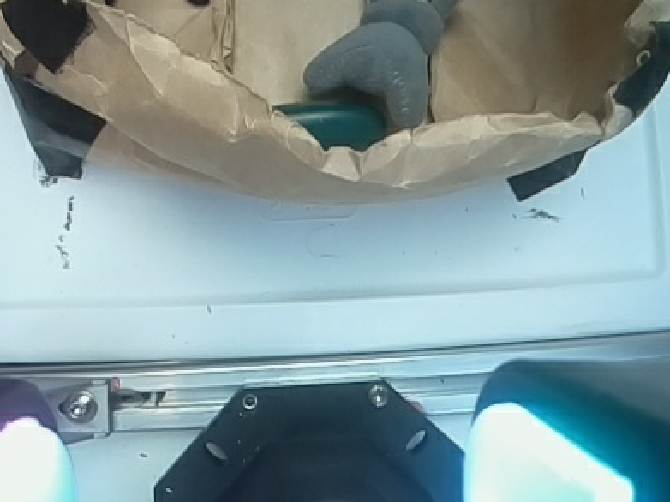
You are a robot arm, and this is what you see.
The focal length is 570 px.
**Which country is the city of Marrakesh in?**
Morocco

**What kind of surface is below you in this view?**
A smooth white surface with dark scuffs

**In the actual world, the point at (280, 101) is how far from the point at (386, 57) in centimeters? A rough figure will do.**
About 6 cm

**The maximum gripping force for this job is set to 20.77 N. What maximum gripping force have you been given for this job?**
20.77 N

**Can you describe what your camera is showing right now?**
A crumpled brown paper bag held with black tape sits on a white surface, with a soft-looking gray object and a dark green object inside it, above a metal rail and a black bracket.

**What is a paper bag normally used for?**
Holding or carrying things

